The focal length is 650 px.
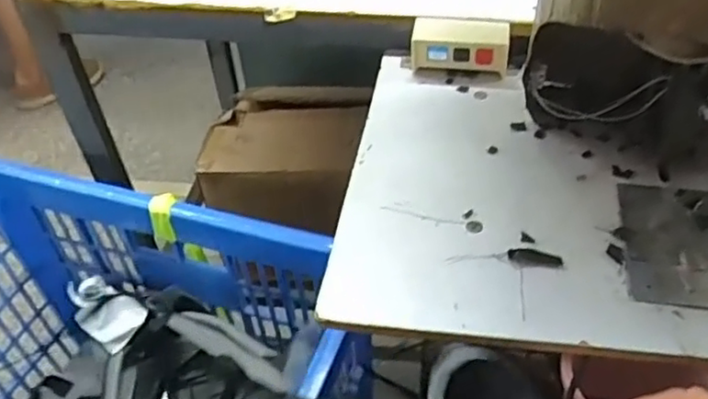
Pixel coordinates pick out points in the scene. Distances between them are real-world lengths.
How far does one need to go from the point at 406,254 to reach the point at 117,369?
0.601 m

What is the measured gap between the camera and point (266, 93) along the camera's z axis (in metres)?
1.399

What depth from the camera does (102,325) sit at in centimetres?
103.9

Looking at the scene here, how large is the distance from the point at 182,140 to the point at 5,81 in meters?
0.521

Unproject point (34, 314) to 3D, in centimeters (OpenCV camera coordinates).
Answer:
(-53.0, 19.3, 111.8)

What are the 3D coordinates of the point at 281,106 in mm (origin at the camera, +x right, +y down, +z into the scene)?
(-143, -186, 1321)

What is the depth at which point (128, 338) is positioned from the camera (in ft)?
3.252

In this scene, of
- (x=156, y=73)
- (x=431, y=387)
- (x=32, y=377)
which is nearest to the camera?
(x=431, y=387)

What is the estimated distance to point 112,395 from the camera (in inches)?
37.49

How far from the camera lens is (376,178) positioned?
2.055 feet

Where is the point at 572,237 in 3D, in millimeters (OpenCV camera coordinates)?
(193, 34, 558)

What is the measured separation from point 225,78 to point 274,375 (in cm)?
90.0

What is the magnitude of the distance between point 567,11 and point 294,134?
0.843 meters

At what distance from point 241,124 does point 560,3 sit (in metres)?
0.902

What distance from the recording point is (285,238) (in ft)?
2.890

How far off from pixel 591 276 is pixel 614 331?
5.5 centimetres

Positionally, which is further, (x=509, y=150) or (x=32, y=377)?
(x=32, y=377)

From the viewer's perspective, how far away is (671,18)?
0.393 meters

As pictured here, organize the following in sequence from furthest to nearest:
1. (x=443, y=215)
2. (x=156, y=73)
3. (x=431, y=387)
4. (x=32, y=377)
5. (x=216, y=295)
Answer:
(x=156, y=73)
(x=32, y=377)
(x=216, y=295)
(x=431, y=387)
(x=443, y=215)

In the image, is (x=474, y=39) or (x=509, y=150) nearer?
(x=509, y=150)

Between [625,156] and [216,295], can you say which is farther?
[216,295]

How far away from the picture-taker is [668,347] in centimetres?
47.7

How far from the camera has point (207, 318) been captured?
88.1 centimetres
